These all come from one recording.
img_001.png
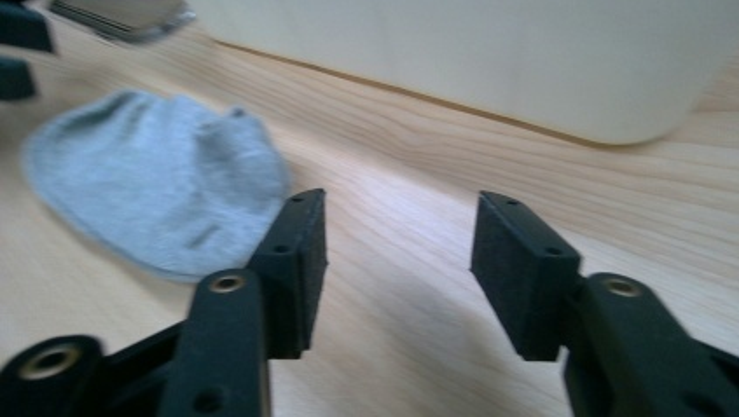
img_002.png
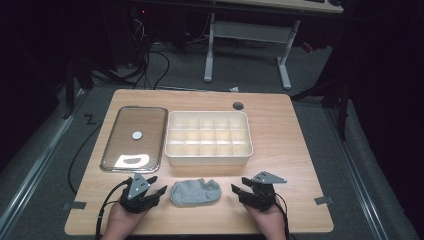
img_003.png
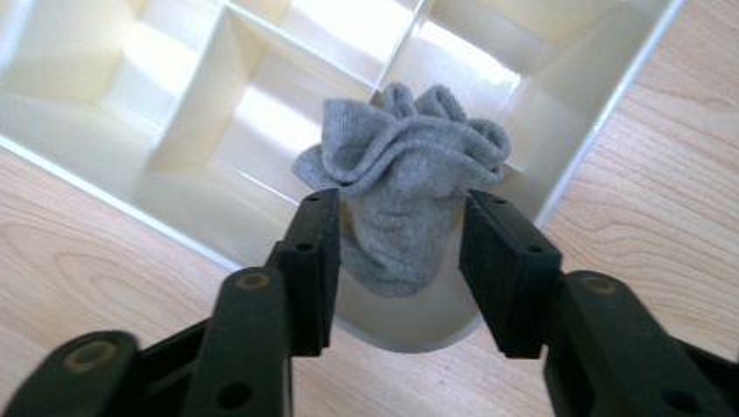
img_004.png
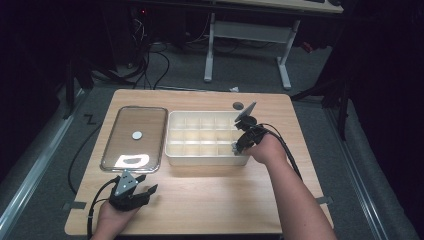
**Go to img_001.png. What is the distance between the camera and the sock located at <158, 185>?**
171 mm.

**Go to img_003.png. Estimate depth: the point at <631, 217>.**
178 mm.

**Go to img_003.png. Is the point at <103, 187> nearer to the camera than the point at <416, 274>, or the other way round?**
The point at <103, 187>.

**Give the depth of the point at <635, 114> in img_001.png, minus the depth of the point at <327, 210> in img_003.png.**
39 mm.

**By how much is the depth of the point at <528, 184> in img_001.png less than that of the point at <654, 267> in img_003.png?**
35 mm.

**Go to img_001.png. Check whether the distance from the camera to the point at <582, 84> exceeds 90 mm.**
Yes.

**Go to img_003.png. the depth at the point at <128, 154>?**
141 mm.

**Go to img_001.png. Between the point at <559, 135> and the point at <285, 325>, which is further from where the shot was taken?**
The point at <559, 135>.

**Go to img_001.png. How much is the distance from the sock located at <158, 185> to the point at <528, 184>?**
159 mm.

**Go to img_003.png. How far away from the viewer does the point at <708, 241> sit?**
179 mm.

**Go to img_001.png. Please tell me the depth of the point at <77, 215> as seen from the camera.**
168 mm.

